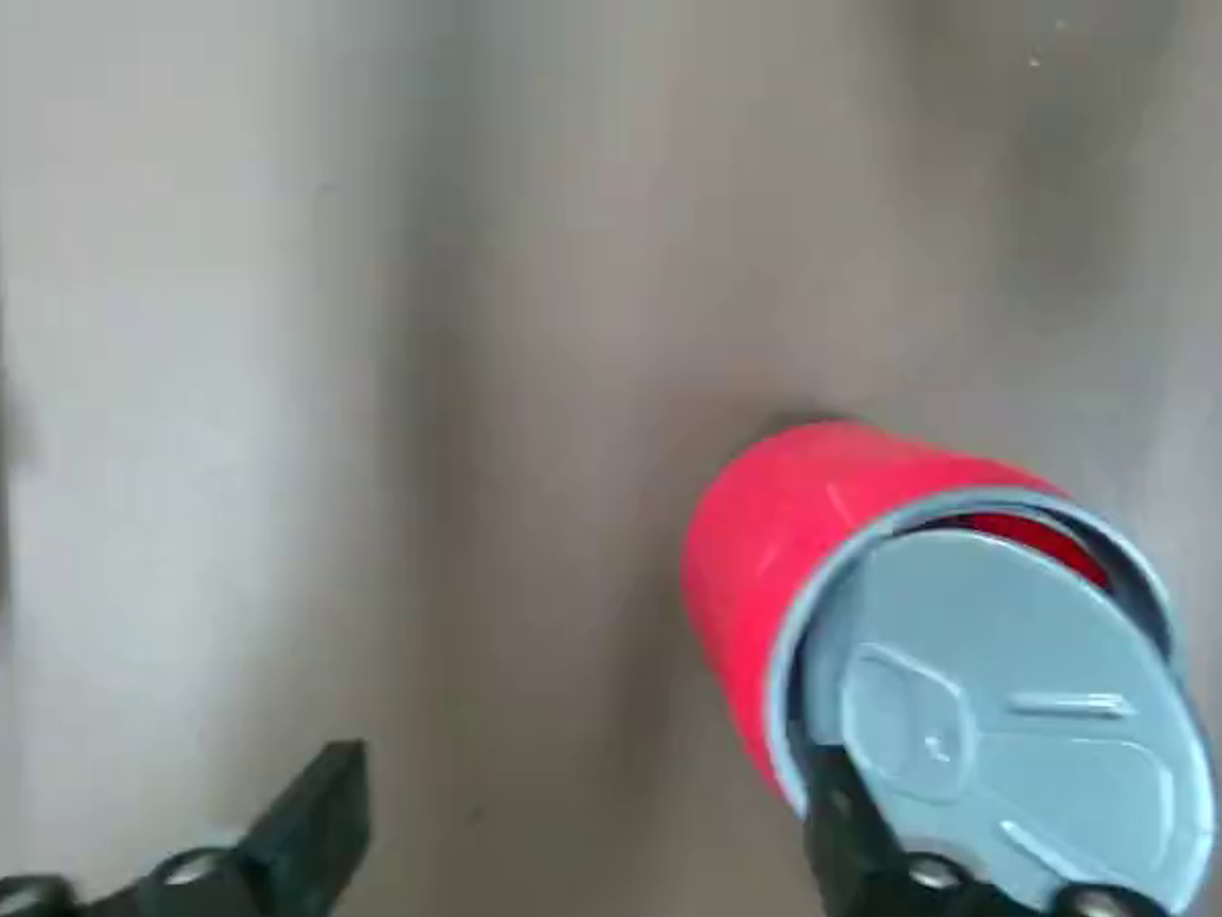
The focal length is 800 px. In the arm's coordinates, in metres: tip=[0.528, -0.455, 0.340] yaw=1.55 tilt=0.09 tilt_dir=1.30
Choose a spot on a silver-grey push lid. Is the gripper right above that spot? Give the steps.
Silver-grey push lid: at (1020, 731)
Where the gripper would land: (583, 502)
Gap right in the image ~ 0.171 m
Gap up in the image ~ -0.064 m
Image right, in the arm's axes = (cos(yaw), sin(yaw)) = (cos(1.55), sin(1.55)) = (0.021, 1.000)
Image up, in the arm's axes = (-sin(yaw), cos(yaw)) = (-1.000, 0.021)
Move = gap right * image right + gap up * image up = 0.171 * (0.021, 1.000) + (-0.064) * (-1.000, 0.021) = (0.068, 0.170) m
Target = tip + move = (0.528, -0.455) + (0.068, 0.170) = (0.596, -0.285) m
Distance to move = sqrt(0.068**2 + 0.170**2) = 0.183 m
Lined up (within 0.02 m)? 0.183 >= 0.02, so no
